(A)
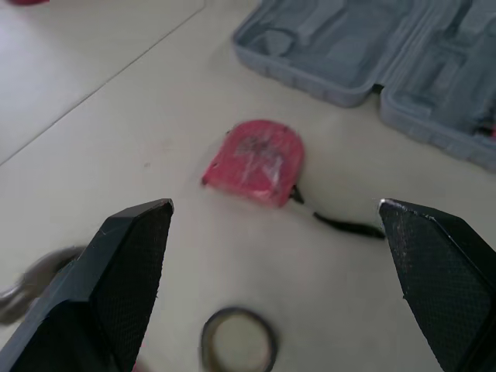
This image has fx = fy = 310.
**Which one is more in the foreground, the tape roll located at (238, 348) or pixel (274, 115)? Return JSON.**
{"answer": "tape roll located at (238, 348)"}

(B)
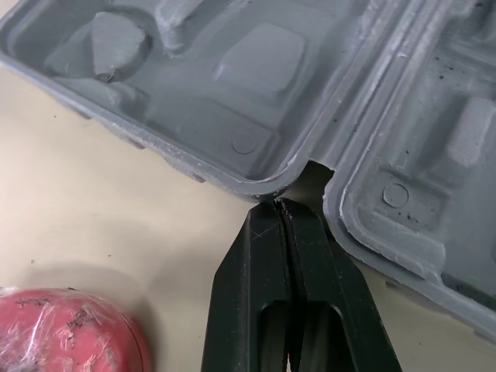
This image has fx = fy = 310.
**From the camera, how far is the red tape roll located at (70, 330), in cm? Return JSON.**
{"answer_cm": 7.6}

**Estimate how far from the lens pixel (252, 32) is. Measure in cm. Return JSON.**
{"answer_cm": 11.5}

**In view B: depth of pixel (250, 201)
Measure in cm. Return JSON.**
{"answer_cm": 9.1}

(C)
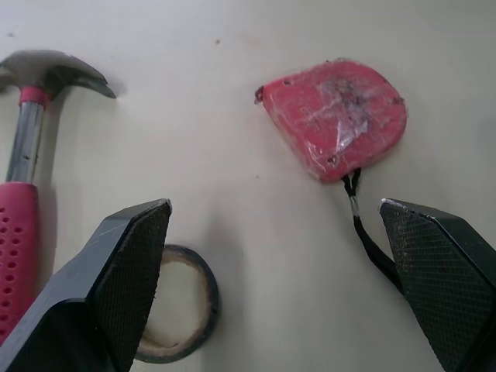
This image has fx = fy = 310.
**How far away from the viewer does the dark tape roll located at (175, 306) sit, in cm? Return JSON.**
{"answer_cm": 11.6}

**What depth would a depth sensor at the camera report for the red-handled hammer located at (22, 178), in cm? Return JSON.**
{"answer_cm": 12.9}

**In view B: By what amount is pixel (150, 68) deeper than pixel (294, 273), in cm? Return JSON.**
{"answer_cm": 5.1}

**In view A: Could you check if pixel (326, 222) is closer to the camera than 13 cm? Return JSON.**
{"answer": false}

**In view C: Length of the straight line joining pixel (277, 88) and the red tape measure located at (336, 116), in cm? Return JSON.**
{"answer_cm": 3.2}

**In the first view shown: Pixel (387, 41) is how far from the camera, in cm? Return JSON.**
{"answer_cm": 24.3}

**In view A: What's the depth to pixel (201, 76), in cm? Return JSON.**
{"answer_cm": 26.5}

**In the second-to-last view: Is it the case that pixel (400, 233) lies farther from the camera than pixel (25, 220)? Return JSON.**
{"answer": false}

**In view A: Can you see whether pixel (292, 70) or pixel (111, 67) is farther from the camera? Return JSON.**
{"answer": "pixel (111, 67)"}

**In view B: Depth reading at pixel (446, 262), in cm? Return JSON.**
{"answer_cm": 8.0}

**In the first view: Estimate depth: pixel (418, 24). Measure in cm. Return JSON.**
{"answer_cm": 23.4}

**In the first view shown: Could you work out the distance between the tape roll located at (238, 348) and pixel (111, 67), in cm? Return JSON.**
{"answer_cm": 26.7}

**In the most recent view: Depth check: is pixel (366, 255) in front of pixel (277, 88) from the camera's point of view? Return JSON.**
{"answer": true}

